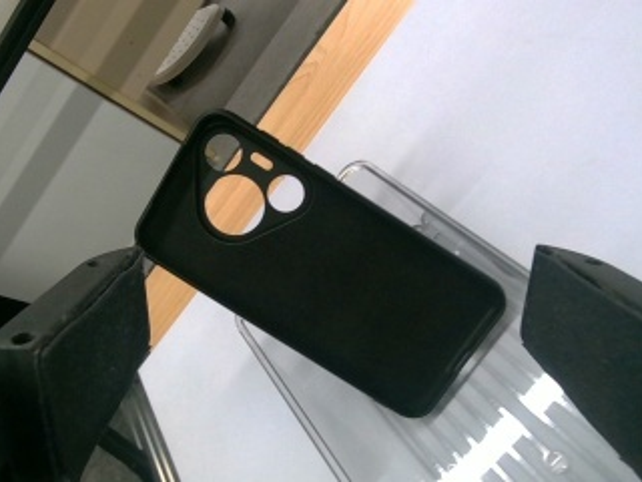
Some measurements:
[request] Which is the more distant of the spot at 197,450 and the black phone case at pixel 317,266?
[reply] The spot at 197,450 is deeper.
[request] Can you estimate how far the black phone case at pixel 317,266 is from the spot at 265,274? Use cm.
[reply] Just about 2.5cm.
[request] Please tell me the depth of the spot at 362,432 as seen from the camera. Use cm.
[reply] Maybe 23.6cm.
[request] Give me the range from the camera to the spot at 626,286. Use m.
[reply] It's roughly 0.065m from the lens.
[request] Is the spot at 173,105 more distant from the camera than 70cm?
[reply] yes
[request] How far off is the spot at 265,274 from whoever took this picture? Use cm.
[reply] I'd estimate 20.6cm.
